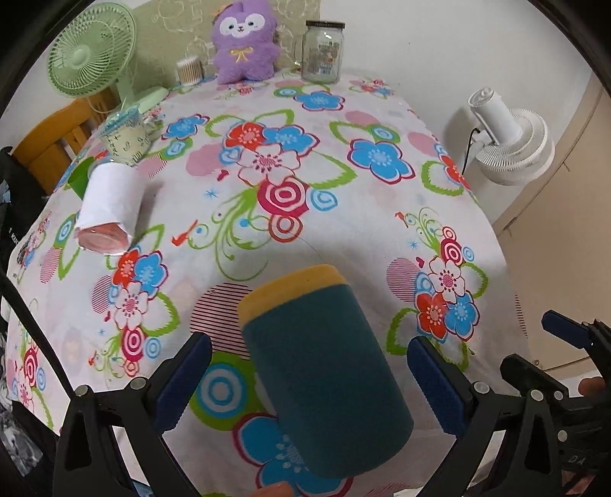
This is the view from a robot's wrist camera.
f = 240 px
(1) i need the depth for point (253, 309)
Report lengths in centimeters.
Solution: 11.0 cm
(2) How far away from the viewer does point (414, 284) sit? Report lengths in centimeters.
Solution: 17.4 cm
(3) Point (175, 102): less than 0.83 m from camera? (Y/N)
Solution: Y
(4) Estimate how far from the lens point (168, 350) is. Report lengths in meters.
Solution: 0.143 m
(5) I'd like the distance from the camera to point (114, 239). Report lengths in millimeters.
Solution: 155 mm
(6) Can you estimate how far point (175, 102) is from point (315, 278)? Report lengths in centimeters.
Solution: 48.7 cm
